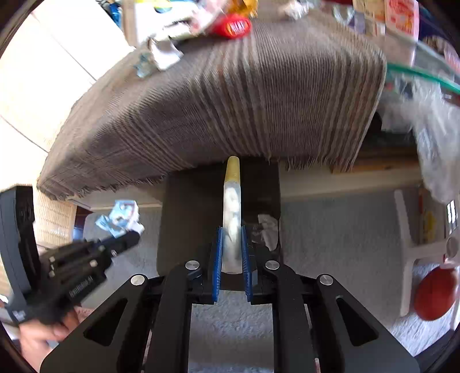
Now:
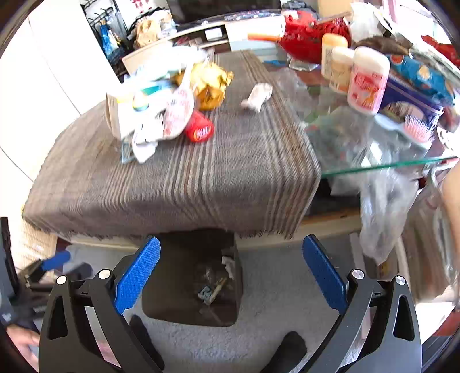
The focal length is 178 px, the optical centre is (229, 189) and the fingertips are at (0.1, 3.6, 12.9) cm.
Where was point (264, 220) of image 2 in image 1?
[321, 134]
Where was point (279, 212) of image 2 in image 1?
[341, 117]
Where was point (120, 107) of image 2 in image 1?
[138, 8]
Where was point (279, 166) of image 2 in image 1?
[338, 47]
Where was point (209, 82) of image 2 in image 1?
out of view
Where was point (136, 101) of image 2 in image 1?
[158, 2]
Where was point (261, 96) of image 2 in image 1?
[298, 6]
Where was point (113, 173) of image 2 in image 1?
[127, 92]
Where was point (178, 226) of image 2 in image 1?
[207, 151]
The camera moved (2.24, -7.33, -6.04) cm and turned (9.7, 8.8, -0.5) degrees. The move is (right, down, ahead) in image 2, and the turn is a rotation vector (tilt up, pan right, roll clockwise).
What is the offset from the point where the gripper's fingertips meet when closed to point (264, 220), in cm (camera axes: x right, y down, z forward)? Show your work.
Same point in image 1: (321, 134)
Lens distortion: too large to triangulate
Depth by eye: about 24.8 cm
Right of the camera: about 5.0 cm
Down from the camera: about 4.5 cm
Offset = (right, down, depth) - fingertips = (5.0, 4.5, 24.8) - (0.1, 3.6, 12.9) = (4.9, 0.9, 11.9) cm
Between the fingers? no
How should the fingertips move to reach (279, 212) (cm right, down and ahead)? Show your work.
Same point in image 1: (341, 117)
Lens distortion: too large to triangulate
Depth by eye: about 22.2 cm
Right of the camera: about 6.5 cm
Down from the camera: about 3.0 cm
Offset = (right, down, depth) - fingertips = (6.5, 3.0, 22.2) - (0.1, 3.6, 12.9) = (6.4, -0.6, 9.3) cm
Between the fingers? no
